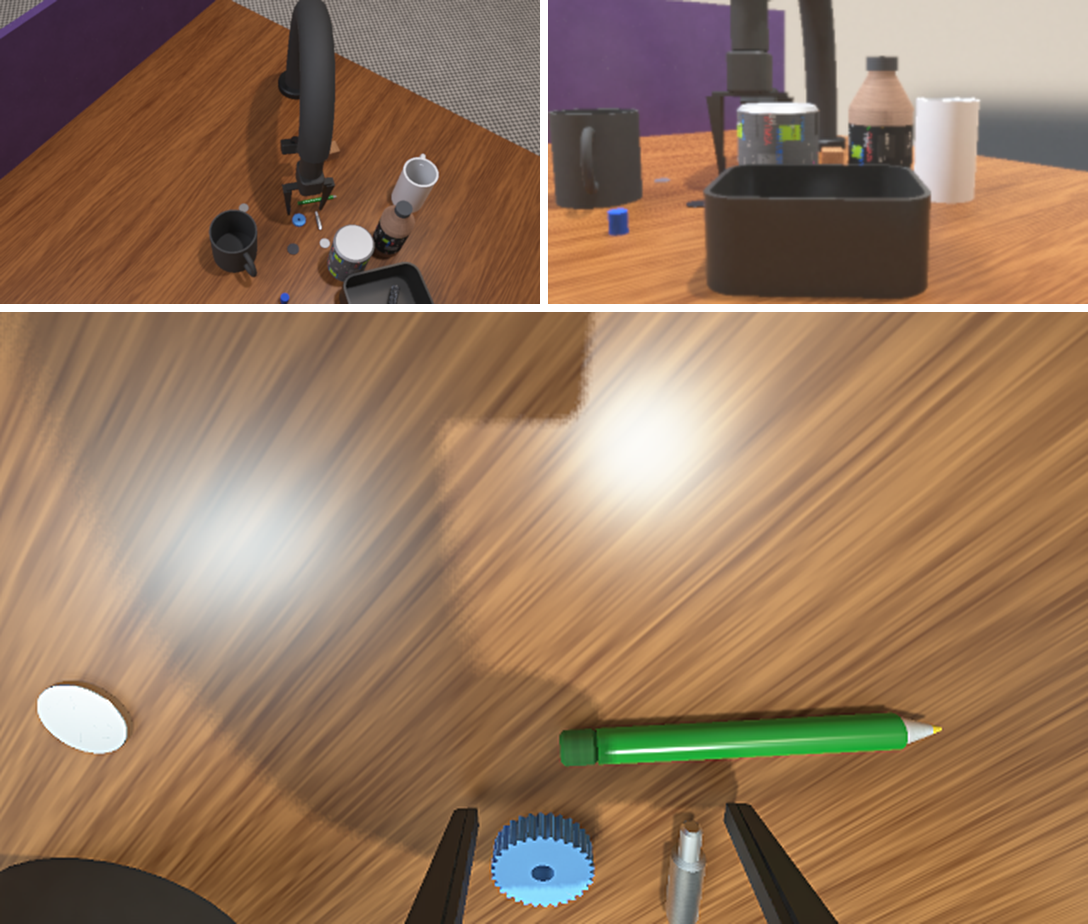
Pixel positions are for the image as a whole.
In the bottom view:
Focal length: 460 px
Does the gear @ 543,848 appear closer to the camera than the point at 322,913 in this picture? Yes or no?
yes
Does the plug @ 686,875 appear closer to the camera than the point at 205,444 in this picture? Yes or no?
no
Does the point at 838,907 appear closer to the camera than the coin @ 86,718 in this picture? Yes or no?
no
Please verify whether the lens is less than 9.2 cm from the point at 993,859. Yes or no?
no
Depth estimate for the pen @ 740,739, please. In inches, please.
About 4.1 in from the camera.
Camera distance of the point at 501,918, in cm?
Looks like 14.4 cm.
